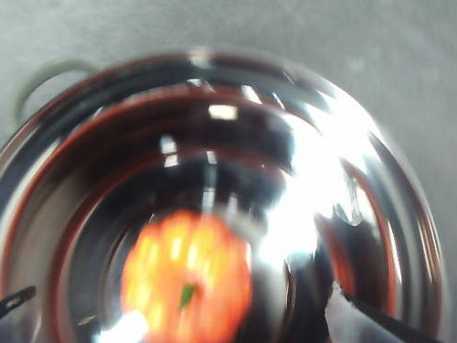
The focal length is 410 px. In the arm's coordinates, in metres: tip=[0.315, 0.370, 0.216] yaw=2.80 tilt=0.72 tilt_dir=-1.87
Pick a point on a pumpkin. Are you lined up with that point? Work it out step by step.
Pumpkin: pixel (186, 279)
Spot straight below the gripper: (188, 326)
Gap right in the picture: about -0.001 m
Gap up in the picture: about 0.025 m
Picture right, in the arm's axes = (cos(yaw), sin(yaw)) = (cos(2.80), sin(2.80)) = (-0.942, 0.335)
Picture up, in the arm's axes = (-sin(yaw), cos(yaw)) = (-0.335, -0.942)
Move = gap right * picture right + gap up * picture up = -0.001 * (-0.942, 0.335) + 0.025 * (-0.335, -0.942) = (-0.007, -0.024) m
Target = tip + move = (0.315, 0.370) + (-0.007, -0.024) = (0.308, 0.346) m
Length of the move = sqrt((-0.007)^2 + (-0.024)^2) = 0.025 m
Lined up (within 0.02 m)? 0.025 >= 0.02, so no
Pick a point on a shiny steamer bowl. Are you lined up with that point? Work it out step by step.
Shiny steamer bowl: pixel (253, 142)
Spot straight below the gripper: (188, 326)
Gap right in the picture: about 0.040 m
Gap up in the picture: about 0.113 m
Picture right, in the arm's axes = (cos(yaw), sin(yaw)) = (cos(2.80), sin(2.80)) = (-0.942, 0.335)
Picture up, in the arm's axes = (-sin(yaw), cos(yaw)) = (-0.335, -0.942)
Move = gap right * picture right + gap up * picture up = 0.040 * (-0.942, 0.335) + 0.113 * (-0.335, -0.942) = (-0.076, -0.093) m
Target = tip + move = (0.315, 0.370) + (-0.076, -0.093) = (0.239, 0.277) m
Length of the move = sqrt((-0.076)^2 + (-0.093)^2) = 0.120 m
Lined up (within 0.02 m)? 0.120 >= 0.02, so no
